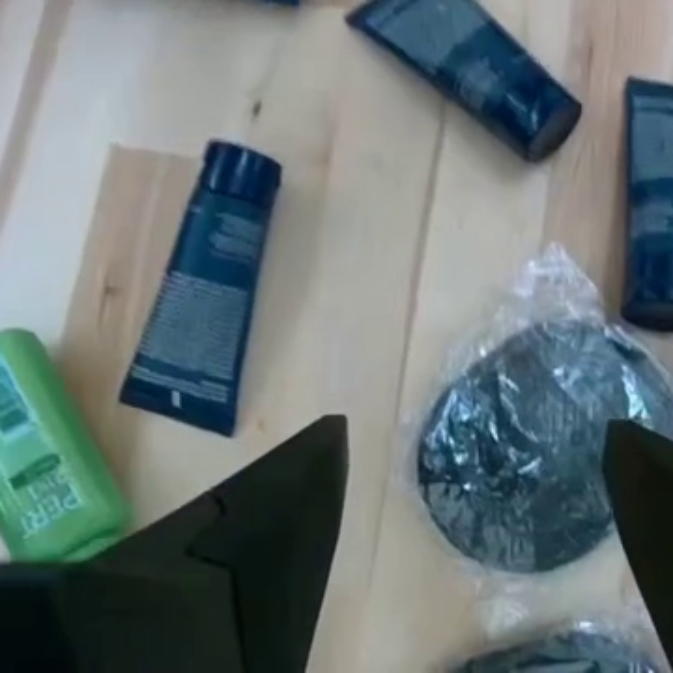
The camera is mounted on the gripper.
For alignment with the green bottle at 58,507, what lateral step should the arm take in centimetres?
12.9 centimetres to the left

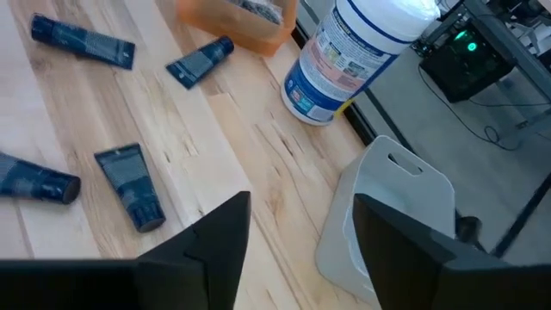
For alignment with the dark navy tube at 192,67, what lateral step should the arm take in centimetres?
12.9 centimetres to the left

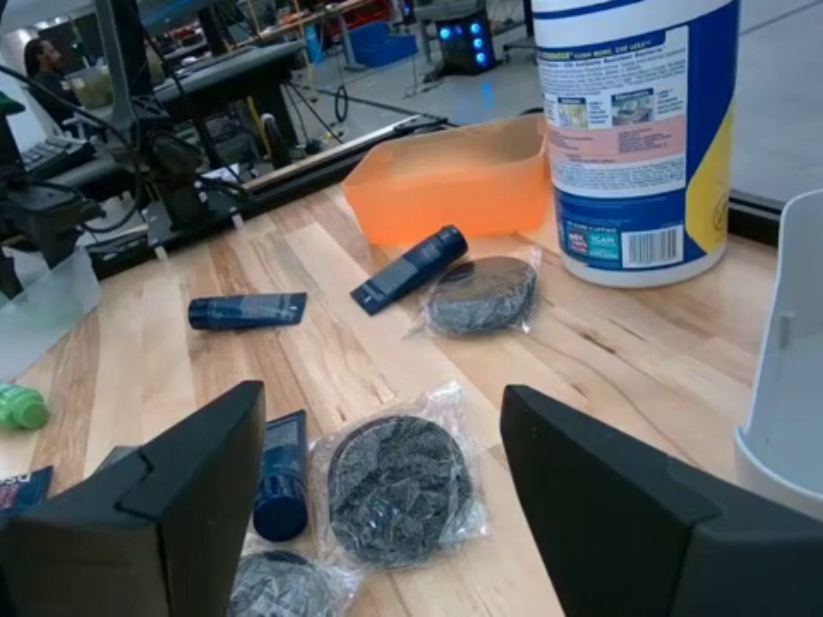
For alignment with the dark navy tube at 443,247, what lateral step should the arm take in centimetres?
8.1 centimetres to the right

